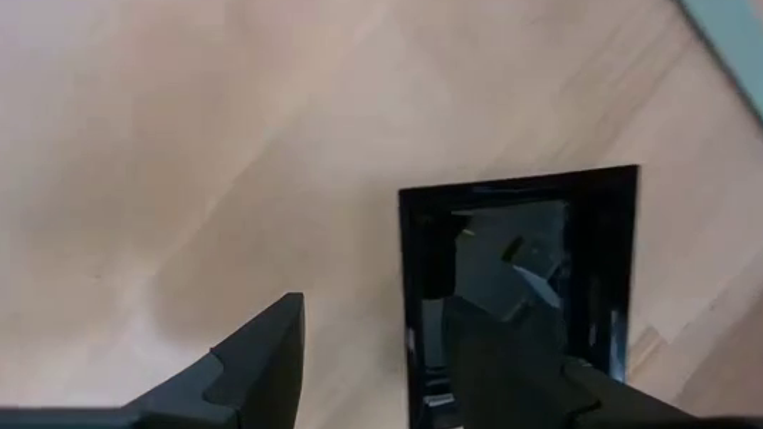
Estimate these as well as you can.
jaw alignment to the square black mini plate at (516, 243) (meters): right: 0.036, up: 0.013
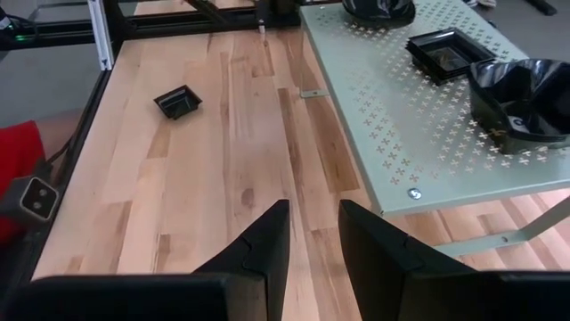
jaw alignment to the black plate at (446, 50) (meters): right: 0.155, up: 0.059
